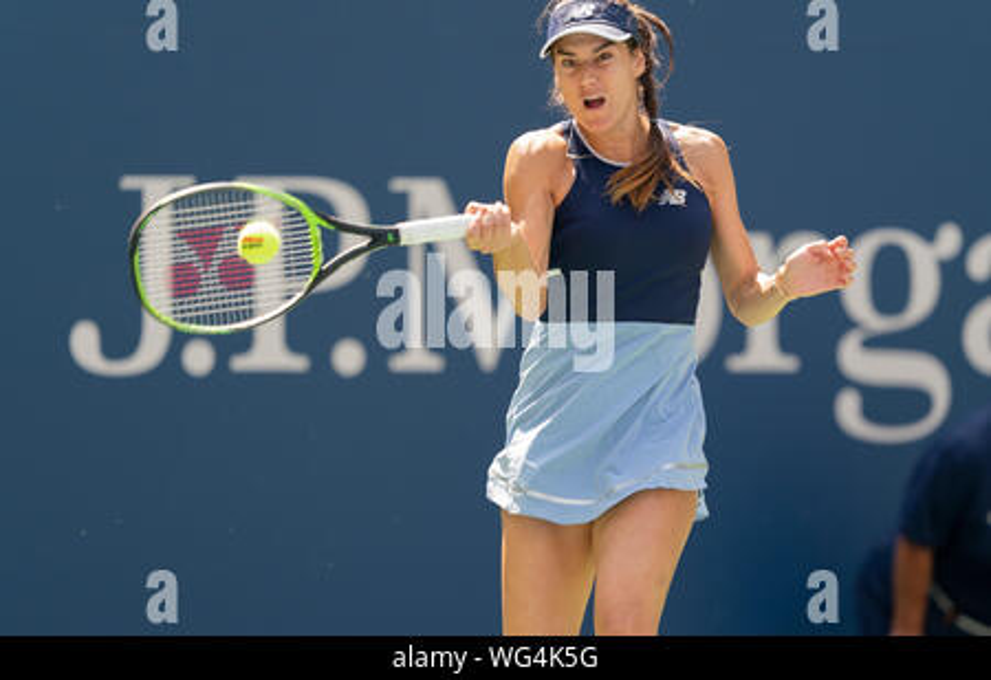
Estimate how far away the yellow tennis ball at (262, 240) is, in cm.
598.0
